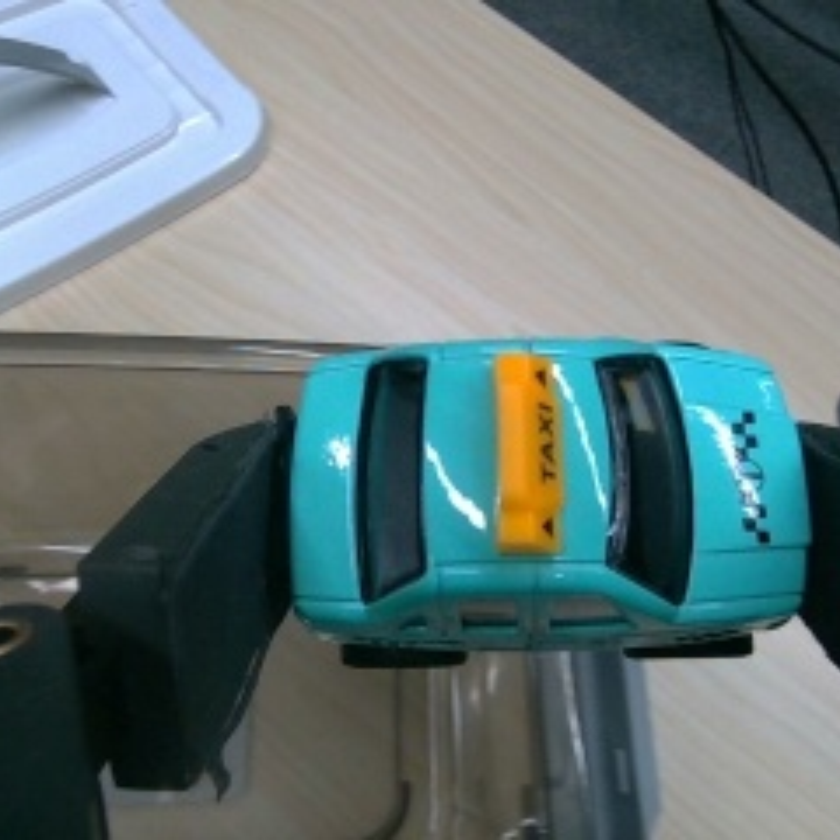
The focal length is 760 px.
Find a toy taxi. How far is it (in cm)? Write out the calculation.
Pixel: (544, 488)
Endpoints: (293, 508), (804, 491)
Size in the image = √((804 - 293)² + (508 - 491)²) = 511 px
Physical size ≈ 5.8 cm
Distance from the camera = focal length · physical size / size in the image = 760 · 5.8 / 511 = 8.6 cm
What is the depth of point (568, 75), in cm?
44.8
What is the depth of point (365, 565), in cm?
8.3
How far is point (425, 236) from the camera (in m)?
0.384
